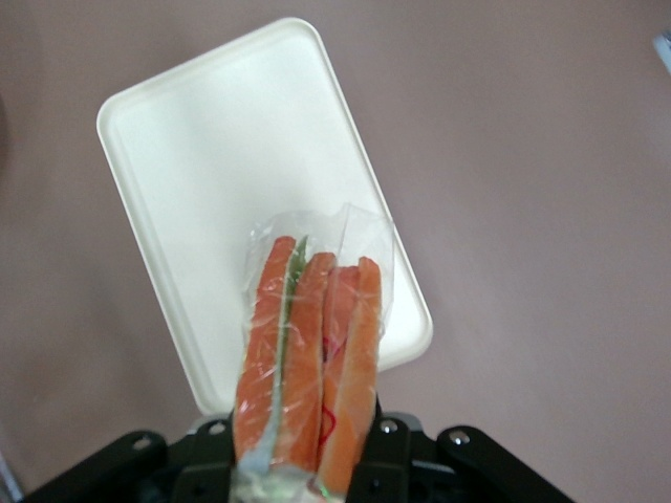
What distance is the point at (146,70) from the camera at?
17.8 in
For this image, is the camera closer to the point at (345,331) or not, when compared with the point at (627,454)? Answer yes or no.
yes
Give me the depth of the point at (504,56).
16.5 in
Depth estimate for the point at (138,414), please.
17.8 in
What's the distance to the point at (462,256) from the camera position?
16.6 in
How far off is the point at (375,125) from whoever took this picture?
16.9 in
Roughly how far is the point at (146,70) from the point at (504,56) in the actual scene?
15.5 in
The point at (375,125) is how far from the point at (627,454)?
16.8 in
